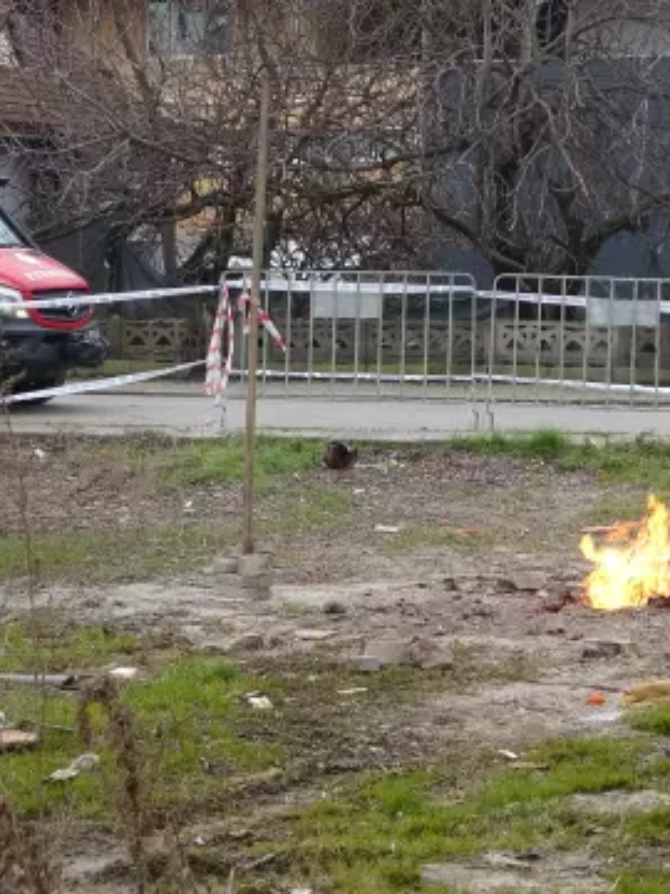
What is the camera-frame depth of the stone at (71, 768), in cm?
767.2
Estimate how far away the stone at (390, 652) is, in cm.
987.9
